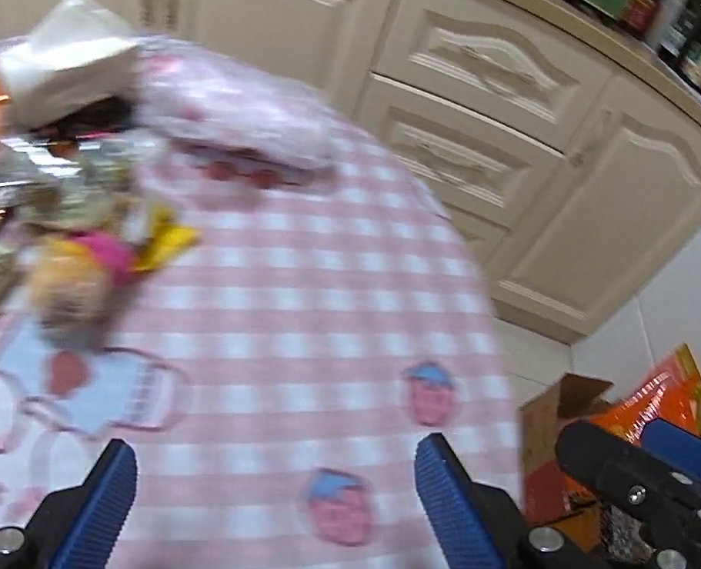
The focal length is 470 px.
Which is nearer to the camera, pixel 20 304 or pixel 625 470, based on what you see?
pixel 625 470

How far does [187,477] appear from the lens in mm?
153

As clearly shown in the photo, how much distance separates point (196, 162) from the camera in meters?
0.254

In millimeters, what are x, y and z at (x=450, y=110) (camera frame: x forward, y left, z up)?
(830, -193, 323)

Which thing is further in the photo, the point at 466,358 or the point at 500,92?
the point at 500,92

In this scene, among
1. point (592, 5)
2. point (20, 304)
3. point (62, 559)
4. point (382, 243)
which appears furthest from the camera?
point (592, 5)

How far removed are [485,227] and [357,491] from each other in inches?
36.77

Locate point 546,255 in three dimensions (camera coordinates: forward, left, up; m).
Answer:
(1.062, -0.469, 0.074)

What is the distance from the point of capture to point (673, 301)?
0.937 metres

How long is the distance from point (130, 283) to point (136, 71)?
13.8cm

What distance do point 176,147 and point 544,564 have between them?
268 millimetres

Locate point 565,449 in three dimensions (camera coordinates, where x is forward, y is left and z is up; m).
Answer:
(0.137, -0.072, -0.051)

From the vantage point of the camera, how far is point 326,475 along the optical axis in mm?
170

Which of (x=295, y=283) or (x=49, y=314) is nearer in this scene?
(x=49, y=314)

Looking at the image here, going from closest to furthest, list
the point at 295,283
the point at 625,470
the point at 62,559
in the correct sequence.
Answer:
the point at 62,559 < the point at 625,470 < the point at 295,283

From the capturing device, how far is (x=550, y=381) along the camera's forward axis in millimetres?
1218

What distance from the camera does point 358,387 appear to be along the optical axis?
19.8cm

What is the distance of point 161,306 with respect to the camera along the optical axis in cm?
19.2

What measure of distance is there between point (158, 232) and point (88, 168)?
0.049 m

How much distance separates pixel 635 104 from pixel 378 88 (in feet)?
1.627

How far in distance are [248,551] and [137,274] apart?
0.129 m

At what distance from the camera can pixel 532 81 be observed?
75.7cm

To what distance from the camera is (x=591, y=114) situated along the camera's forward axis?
776 millimetres
